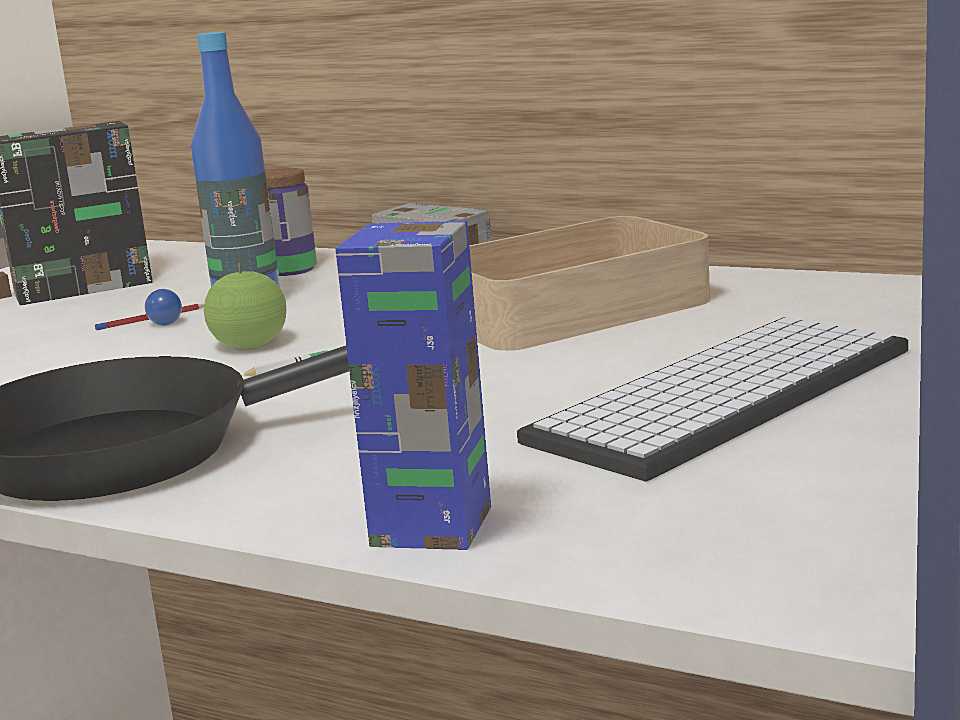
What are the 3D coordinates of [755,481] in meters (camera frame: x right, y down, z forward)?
(0.194, 0.086, 0.967)

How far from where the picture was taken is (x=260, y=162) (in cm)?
148.9

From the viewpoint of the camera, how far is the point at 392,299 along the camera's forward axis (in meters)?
0.85

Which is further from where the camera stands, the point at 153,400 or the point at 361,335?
the point at 153,400

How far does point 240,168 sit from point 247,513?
584mm

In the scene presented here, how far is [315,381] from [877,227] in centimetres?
65.6

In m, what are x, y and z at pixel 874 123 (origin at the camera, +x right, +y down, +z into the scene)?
(0.408, -0.245, 1.419)

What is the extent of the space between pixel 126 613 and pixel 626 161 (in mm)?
1746

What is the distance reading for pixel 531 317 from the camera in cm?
130.5

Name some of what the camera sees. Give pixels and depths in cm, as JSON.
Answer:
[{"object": "keyboard", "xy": [710, 397], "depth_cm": 108.9}, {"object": "pencil", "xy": [140, 318], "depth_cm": 151.7}]

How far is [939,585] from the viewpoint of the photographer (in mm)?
687

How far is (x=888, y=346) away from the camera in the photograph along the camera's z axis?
3.889ft

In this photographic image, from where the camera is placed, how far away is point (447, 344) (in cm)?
85.5

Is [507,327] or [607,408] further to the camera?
[507,327]

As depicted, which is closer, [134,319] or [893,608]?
[893,608]

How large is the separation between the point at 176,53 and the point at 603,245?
679 mm

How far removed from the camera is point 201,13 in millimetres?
1783

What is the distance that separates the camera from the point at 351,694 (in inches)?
79.96
